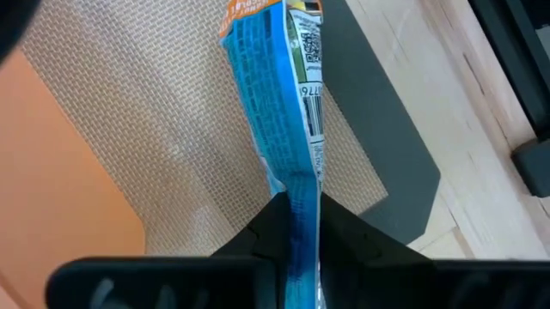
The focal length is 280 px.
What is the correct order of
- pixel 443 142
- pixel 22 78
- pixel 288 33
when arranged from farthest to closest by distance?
pixel 443 142 > pixel 22 78 > pixel 288 33

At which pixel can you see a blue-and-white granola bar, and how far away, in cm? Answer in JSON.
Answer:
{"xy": [275, 112], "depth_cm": 9.6}

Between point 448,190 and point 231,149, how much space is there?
0.349 ft

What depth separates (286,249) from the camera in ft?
0.270

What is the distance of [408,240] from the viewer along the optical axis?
0.440ft

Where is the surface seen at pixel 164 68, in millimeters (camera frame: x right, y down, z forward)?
(-48, -38, 118)

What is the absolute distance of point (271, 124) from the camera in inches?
3.85

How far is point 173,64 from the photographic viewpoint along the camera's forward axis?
119 millimetres

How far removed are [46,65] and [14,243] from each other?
7.5 cm

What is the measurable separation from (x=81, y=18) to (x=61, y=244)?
0.311ft

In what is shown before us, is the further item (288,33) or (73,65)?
(73,65)

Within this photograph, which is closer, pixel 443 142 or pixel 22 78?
pixel 22 78

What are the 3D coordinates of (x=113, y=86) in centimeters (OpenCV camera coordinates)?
(-6.9, -3.0, 11.6)

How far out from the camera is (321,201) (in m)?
0.094

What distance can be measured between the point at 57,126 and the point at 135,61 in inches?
1.65

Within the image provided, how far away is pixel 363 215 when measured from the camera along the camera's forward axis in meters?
0.131

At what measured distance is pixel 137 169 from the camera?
119 millimetres

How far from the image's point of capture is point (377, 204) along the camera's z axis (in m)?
0.131
